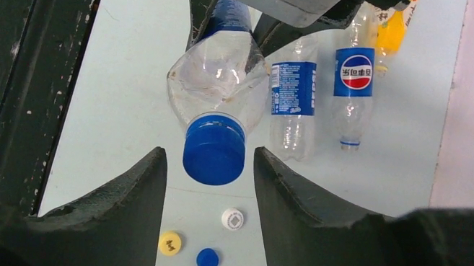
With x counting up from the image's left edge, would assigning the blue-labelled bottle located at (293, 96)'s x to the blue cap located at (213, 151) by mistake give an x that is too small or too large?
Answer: Too large.
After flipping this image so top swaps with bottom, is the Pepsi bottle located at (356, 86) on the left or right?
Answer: Right.
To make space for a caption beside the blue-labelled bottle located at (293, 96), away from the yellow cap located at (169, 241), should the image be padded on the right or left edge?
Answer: Right.
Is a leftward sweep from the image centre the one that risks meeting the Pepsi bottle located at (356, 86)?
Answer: No.
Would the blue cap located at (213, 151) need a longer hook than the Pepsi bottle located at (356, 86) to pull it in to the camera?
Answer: No.
